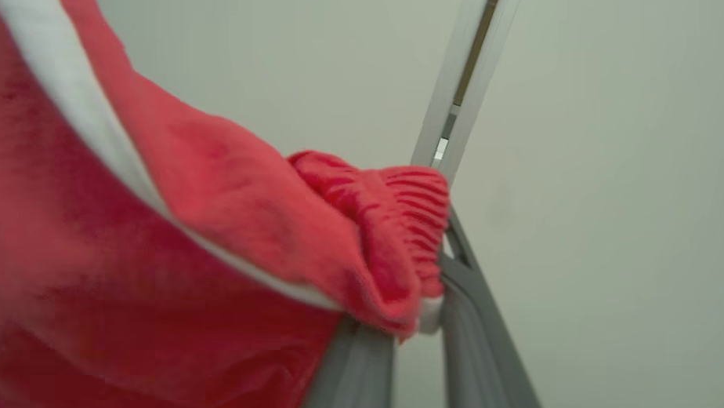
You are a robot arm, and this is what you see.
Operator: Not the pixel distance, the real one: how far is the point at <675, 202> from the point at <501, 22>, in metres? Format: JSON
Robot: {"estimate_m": 0.389}
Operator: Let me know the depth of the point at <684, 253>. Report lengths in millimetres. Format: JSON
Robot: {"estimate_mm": 544}
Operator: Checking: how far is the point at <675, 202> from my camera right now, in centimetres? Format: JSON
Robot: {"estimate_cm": 53.6}
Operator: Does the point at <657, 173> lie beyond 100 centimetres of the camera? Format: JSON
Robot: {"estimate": false}
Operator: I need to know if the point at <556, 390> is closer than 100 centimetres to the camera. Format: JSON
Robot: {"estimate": true}
